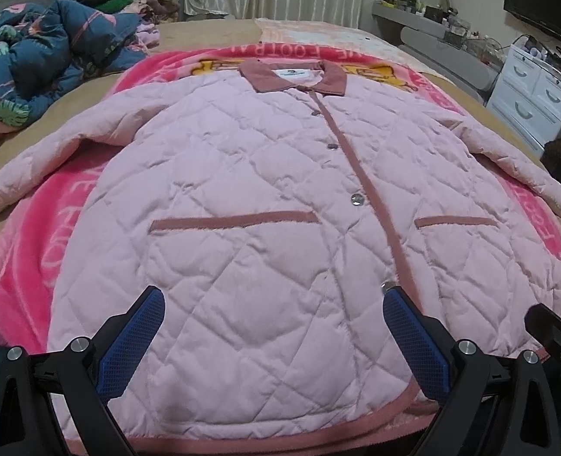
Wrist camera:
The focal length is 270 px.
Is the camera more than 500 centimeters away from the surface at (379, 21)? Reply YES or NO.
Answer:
NO
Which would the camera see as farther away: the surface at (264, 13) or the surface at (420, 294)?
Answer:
The surface at (264, 13)
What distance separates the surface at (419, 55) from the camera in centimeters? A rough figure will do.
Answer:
162 centimeters
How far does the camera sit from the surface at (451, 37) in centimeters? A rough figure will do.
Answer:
145 centimeters
